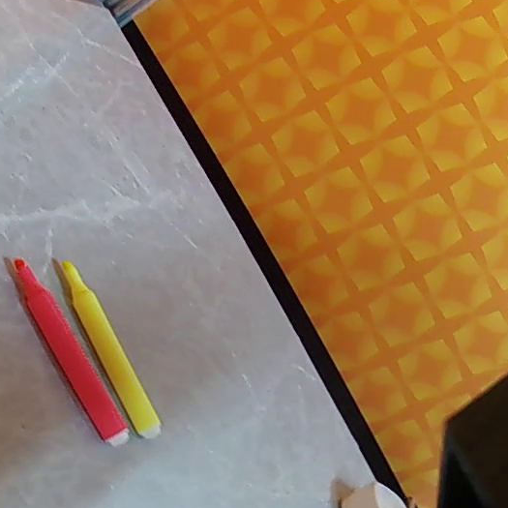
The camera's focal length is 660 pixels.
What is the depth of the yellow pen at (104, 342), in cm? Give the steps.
Real size: about 12.2 cm
Edges: (64, 262), (151, 436)
Size in the image = sqrt((151 - 64)^2 + (436 - 262)^2) = 195 px
Depth = focal length * real size / size in the image = 660 * 12.2 / 195 = 41.3 cm
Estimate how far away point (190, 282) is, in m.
0.547
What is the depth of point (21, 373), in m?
0.341
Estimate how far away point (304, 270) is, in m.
0.769
